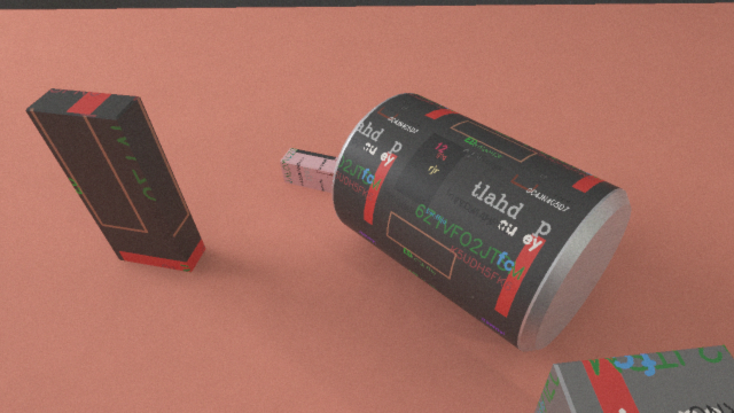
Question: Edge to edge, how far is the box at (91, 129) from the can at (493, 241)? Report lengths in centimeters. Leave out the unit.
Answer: 7.2

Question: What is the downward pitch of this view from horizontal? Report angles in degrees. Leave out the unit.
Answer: 44

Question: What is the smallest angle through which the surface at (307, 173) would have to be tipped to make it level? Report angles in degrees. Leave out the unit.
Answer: 89

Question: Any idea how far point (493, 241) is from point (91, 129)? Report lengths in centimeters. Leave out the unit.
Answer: 16.2

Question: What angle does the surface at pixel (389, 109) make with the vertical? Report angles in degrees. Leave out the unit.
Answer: 85

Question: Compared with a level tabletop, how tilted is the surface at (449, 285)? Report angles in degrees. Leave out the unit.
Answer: 87

